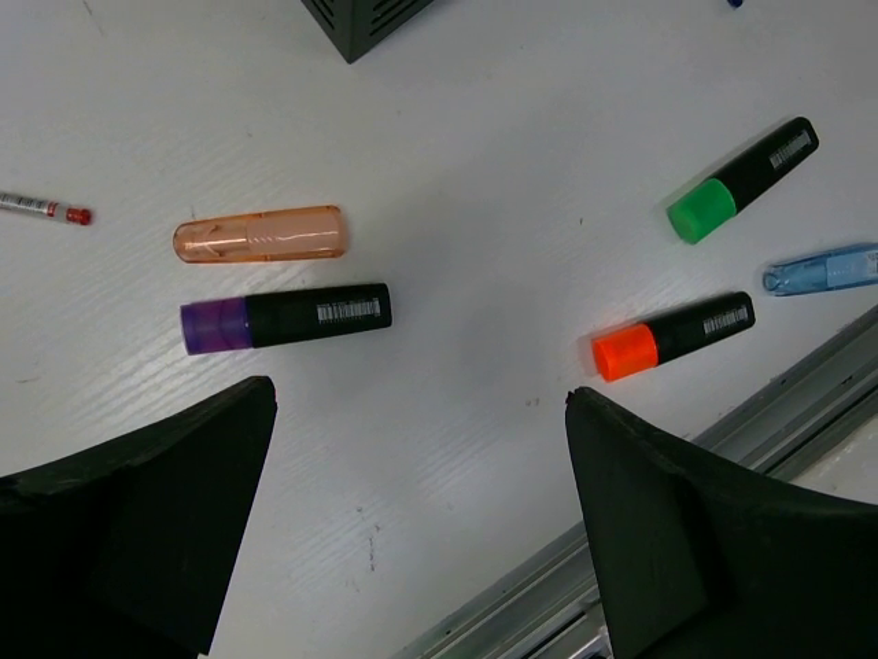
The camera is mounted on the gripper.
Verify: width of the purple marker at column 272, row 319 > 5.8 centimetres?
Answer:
No
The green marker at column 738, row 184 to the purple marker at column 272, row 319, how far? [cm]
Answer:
27.4 centimetres
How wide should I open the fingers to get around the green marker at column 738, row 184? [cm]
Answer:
2.7 centimetres
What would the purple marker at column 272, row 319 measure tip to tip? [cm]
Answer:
10.4 centimetres
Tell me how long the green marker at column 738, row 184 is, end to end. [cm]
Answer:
10.7 centimetres
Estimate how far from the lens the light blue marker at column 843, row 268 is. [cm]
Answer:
33.5 centimetres
